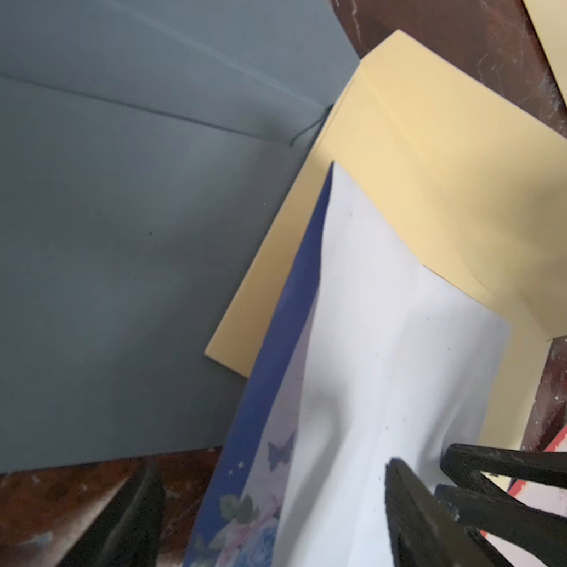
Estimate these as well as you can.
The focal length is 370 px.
**How do I reposition the tool tip sideways and up or down so it's aimed at the yellow envelope near (487, 191)?**
It needs 0.102 metres to the right and 0.040 metres up.

**How far forward must the end effector still travel before its fingertips draw even with the yellow envelope near (487, 191)?**
The yellow envelope near (487, 191) is 0.111 metres ahead.

